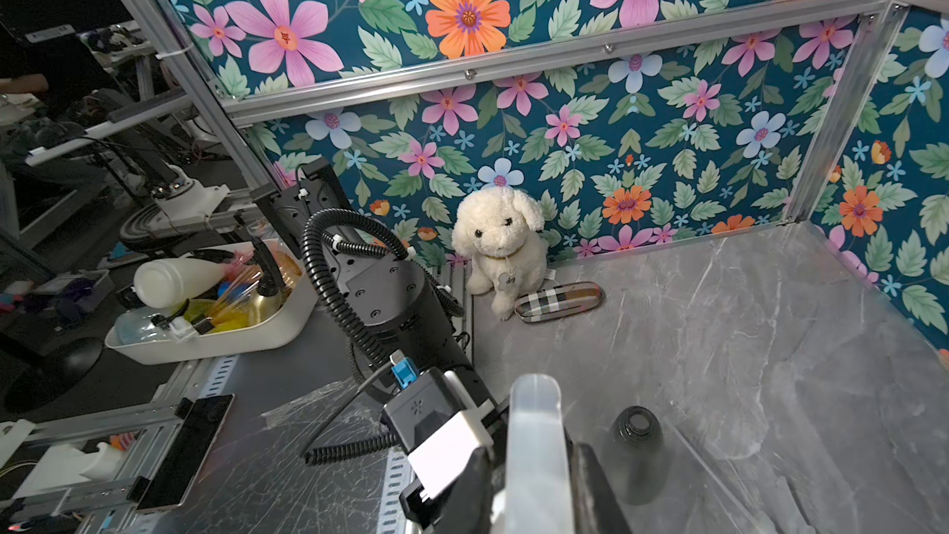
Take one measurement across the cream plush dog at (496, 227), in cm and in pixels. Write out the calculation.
Actual size ≈ 20.5 cm
Edge pixels: (482, 188), (521, 295)
Size in the image = √((521 − 482)² + (295 − 188)²) = 114 px
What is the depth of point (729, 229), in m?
0.829
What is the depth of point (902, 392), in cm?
52.8
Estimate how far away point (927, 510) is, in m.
0.435
